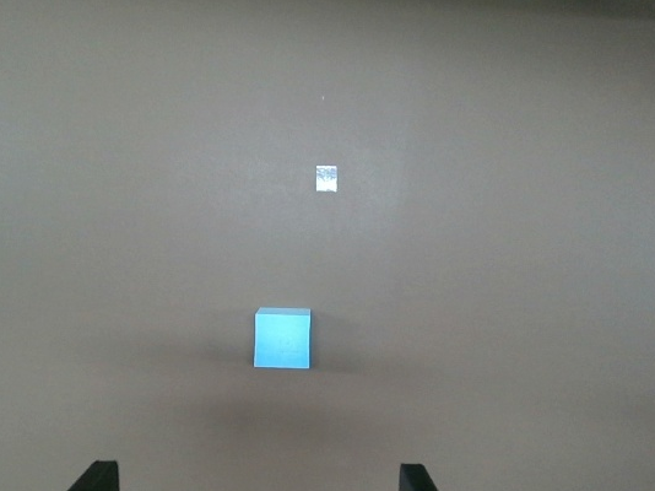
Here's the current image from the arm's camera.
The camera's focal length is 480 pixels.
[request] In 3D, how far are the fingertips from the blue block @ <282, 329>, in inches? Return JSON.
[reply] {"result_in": 14.2}
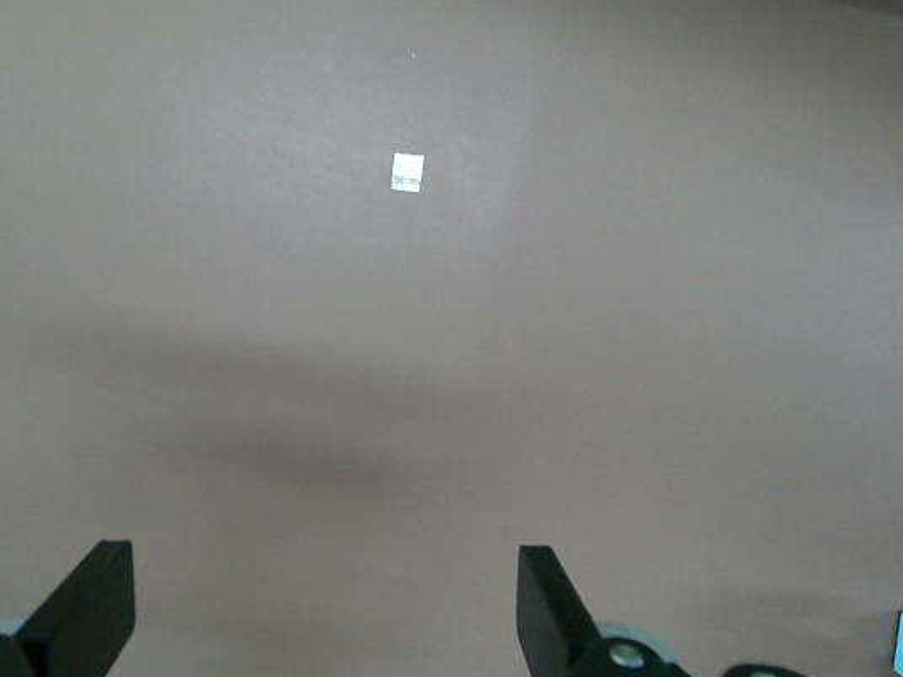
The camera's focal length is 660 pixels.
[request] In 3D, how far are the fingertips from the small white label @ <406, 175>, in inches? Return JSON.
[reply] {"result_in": 16.5}
